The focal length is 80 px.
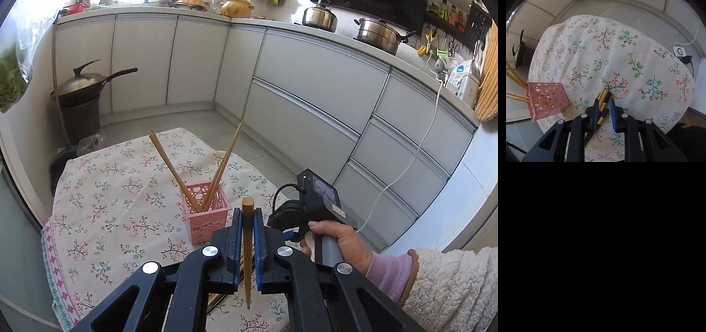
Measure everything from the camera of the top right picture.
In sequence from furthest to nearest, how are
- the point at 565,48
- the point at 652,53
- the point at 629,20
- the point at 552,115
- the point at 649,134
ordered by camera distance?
the point at 629,20 → the point at 565,48 → the point at 552,115 → the point at 652,53 → the point at 649,134

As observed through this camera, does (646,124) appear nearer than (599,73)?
Yes

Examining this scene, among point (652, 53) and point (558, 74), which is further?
point (558, 74)

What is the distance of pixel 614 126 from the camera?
6.9 centimetres

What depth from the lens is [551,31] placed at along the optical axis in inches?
9.07

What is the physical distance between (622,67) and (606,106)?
8.0 centimetres

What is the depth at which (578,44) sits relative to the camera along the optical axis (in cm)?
17.4

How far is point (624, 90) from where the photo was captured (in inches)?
5.38

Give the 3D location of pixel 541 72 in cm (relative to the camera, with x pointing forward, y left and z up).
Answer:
(23.5, 25.9, 4.1)

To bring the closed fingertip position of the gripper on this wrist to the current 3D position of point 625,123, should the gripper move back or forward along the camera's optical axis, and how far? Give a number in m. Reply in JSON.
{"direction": "back", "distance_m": 0.059}

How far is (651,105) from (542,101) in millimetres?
208

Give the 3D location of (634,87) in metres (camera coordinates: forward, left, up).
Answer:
(0.130, -0.052, -0.010)

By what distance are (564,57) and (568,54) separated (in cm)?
2.1

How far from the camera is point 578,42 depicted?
17.5 centimetres

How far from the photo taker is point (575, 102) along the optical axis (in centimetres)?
17.2

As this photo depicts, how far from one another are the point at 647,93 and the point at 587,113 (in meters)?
0.105

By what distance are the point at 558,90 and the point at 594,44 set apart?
14.2 centimetres

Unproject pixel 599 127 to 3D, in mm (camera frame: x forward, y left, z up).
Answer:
(151, 12, -101)

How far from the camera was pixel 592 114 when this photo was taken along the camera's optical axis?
0.080 metres

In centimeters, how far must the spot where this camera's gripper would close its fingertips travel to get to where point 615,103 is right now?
2.3

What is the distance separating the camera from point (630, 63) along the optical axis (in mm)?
131

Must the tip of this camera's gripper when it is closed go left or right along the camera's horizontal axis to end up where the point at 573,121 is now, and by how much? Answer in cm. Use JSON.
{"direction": "left", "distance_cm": 3.2}

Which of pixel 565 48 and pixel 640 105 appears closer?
pixel 640 105

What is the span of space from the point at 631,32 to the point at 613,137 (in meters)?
0.229

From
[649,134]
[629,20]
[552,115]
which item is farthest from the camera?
[629,20]

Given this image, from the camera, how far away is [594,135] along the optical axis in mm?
156

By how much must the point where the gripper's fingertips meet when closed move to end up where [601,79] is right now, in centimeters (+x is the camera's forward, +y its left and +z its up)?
(2.1, 0.7, 4.3)
